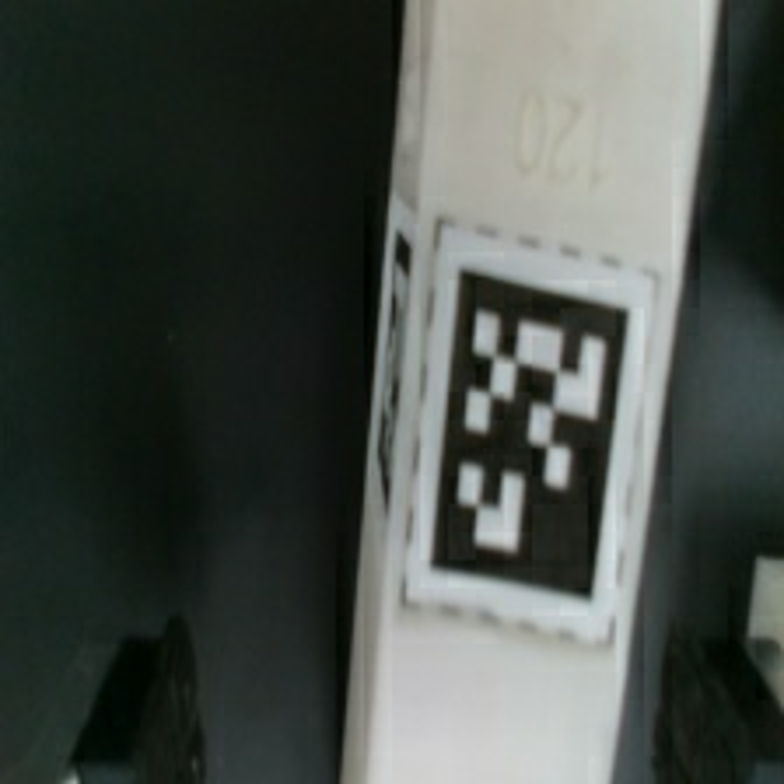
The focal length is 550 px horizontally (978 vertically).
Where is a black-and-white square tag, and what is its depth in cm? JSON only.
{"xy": [537, 358], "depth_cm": 6.1}
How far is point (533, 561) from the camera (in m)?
0.064
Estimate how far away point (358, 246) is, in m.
0.087
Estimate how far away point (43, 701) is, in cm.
9.0
